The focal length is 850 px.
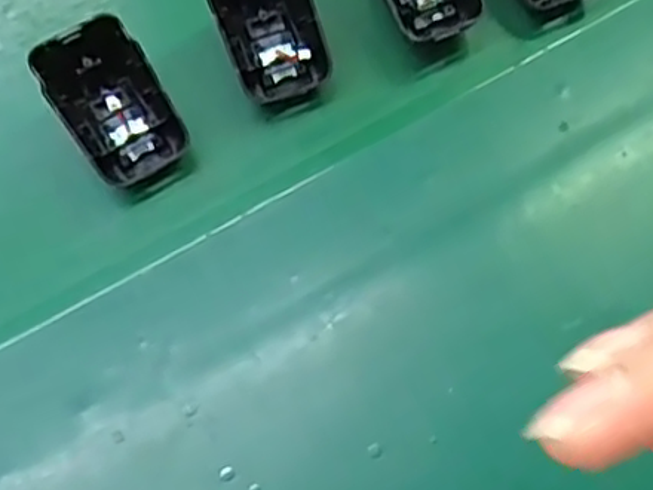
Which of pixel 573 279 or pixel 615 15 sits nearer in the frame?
pixel 573 279

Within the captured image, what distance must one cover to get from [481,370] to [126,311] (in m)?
0.15

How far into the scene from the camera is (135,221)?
382mm

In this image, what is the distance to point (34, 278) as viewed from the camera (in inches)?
14.72

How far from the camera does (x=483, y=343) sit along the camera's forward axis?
1.133 ft

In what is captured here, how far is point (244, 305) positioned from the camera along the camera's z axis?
0.36 metres

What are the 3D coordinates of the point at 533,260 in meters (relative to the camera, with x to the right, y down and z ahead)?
(0.089, 0.007, 0.355)

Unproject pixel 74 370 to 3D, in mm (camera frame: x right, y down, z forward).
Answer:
(-101, 51, 350)

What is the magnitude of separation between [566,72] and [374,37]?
9.4cm

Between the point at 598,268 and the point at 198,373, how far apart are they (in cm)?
17.3

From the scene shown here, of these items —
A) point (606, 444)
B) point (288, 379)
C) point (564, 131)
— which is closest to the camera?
point (606, 444)

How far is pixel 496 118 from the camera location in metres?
0.39

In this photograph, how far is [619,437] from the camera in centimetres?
13.0

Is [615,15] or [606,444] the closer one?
[606,444]

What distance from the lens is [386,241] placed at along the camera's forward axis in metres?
0.36

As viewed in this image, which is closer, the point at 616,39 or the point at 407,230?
the point at 407,230

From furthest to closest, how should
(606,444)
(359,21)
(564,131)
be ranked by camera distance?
(359,21), (564,131), (606,444)

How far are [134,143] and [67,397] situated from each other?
117 millimetres

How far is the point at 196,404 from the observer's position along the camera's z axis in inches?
13.40

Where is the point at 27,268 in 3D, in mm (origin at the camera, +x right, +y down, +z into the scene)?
(-129, 11, 377)

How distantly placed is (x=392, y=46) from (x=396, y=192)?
0.08 meters

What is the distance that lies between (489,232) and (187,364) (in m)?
0.14

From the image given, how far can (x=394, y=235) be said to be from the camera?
1.204 feet
